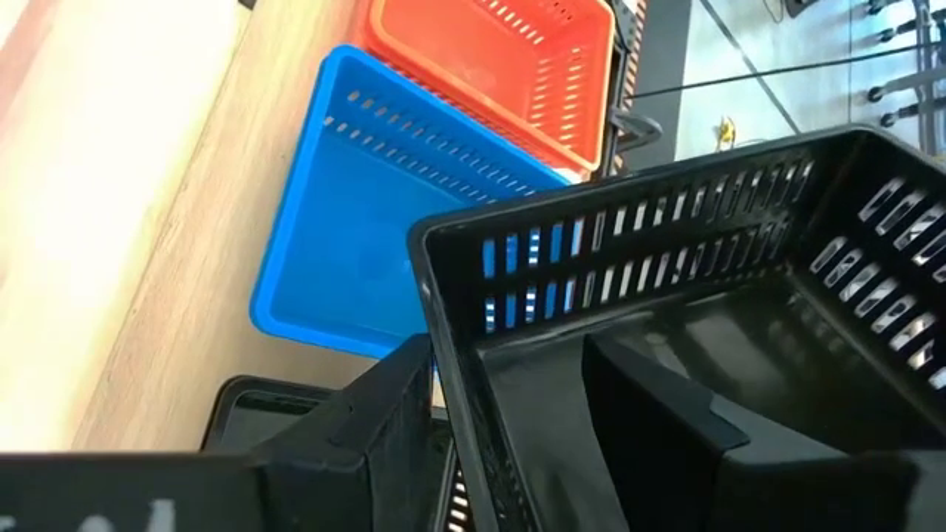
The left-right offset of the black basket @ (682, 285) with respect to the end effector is 7.1 cm to the right.
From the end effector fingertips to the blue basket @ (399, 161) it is 17.4 cm.
